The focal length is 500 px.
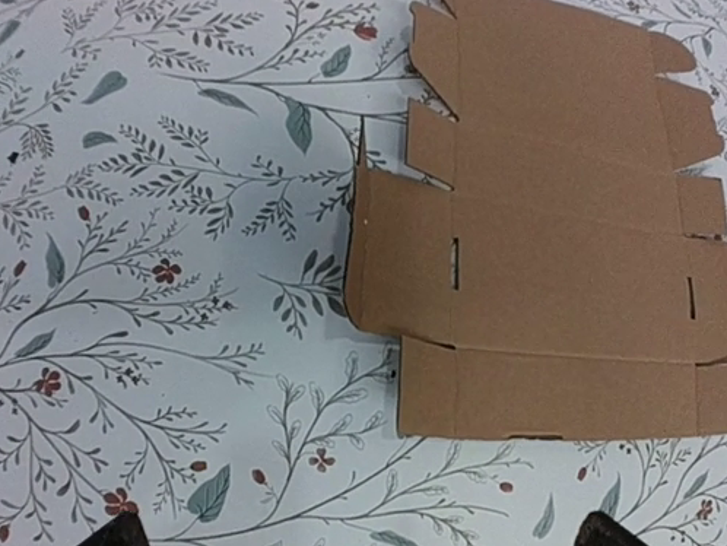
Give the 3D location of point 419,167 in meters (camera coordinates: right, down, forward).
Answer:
(0.031, -0.059, 0.272)

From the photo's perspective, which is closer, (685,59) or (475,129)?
(475,129)

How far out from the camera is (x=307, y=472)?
236mm

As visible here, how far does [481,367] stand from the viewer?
25.4 cm

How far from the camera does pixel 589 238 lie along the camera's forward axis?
291mm

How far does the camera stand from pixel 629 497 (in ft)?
0.831

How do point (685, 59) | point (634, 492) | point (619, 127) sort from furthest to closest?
point (685, 59), point (619, 127), point (634, 492)

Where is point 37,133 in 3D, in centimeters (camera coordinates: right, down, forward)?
(-20.6, -9.0, 26.1)

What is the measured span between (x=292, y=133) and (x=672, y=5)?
406 millimetres

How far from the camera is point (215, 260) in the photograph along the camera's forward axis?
257 millimetres

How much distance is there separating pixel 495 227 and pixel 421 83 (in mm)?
105

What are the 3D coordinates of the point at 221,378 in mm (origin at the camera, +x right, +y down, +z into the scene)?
(-72, 53, 242)

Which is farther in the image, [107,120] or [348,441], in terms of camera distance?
[107,120]

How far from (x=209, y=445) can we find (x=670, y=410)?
0.271m

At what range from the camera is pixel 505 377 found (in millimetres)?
256

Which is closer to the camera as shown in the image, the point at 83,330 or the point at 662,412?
the point at 83,330

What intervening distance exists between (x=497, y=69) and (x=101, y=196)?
0.873ft

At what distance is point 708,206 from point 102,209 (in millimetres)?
412

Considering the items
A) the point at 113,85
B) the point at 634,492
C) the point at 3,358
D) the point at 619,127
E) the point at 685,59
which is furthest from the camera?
the point at 685,59

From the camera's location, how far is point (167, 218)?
0.851ft

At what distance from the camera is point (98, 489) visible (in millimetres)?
217

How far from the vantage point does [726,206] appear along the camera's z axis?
1.055ft

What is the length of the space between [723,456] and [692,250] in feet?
0.487
